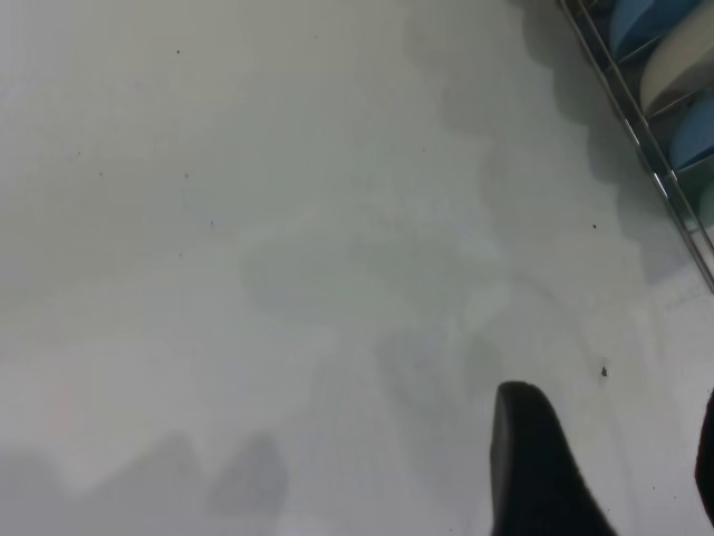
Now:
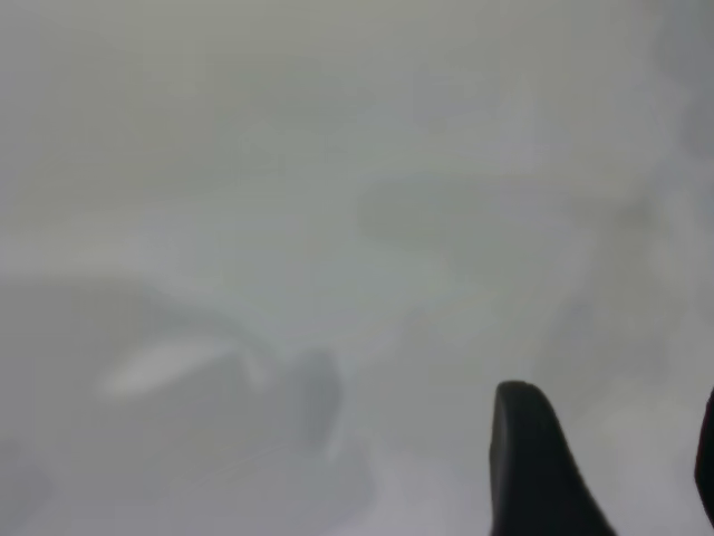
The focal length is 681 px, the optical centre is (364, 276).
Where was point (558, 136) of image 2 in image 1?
[363, 208]
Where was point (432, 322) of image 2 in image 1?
[255, 440]
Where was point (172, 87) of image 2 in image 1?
out of view
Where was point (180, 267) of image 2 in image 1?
out of view
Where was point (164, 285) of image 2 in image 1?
out of view
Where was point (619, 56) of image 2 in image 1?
[412, 117]
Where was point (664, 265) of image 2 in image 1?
[497, 317]
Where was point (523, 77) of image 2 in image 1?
[315, 154]
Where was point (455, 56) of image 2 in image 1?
[234, 145]
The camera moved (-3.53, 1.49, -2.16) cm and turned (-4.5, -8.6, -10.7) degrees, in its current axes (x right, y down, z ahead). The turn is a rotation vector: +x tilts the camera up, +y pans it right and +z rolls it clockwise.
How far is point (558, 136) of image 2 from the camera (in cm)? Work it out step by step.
In image 1: (363, 208)
Lens distortion: small
With the camera's turn undone = (363, 208) rotated by (4.5, 8.6, 10.7) degrees = (484, 163)
Parallax in x = 484 − 558 = -74 px
Pixels from centre = 484 − 364 = 120 px
Depth = (focal length × move right − pixels from centre × move ahead) / parallax = (681 × (-3.53) − 120 × (-2.16)) / (-74) = (-2403.93 − (-259.2)) / (-74) = -2144.73 / (-74) = 29.0 cm
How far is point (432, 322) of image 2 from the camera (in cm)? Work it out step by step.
In image 1: (255, 440)
Lens distortion: small
With the camera's turn undone = (255, 440) rotated by (4.5, 8.6, 10.7) degrees = (336, 370)
Parallax in x = 336 − 432 = -96 px
Pixels from centre = 336 − 364 = -28 px
Depth = (focal length × move right − pixels from centre × move ahead) / parallax = (681 × (-3.53) − (-28) × (-2.16)) / (-96) = (-2403.93 − 60.48) / (-96) = -2464.41 / (-96) = 25.7 cm
